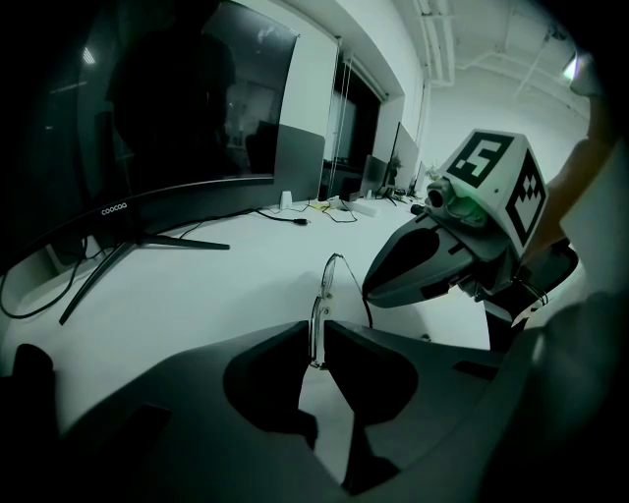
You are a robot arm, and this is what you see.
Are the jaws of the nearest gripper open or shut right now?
Nearly closed, pinching something
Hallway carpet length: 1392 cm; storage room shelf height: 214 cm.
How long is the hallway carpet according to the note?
1392 cm
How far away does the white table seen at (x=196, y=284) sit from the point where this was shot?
0.176 m
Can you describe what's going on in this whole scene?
A gripper in the foreground is holding a pair of glasses above a white desk, while a second gripper with patterned markers reaches in from the right. A large dark monitor stands on the left, with cables lying on the desk behind. Farther back there are more screens, a window and a pale ceiling with pipes.
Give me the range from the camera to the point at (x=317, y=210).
0.524 m
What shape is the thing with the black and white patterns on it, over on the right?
It is shaped like a cube, with flat square faces.
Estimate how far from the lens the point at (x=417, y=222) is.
0.154 m
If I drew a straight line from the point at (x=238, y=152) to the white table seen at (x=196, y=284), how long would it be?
0.244 m
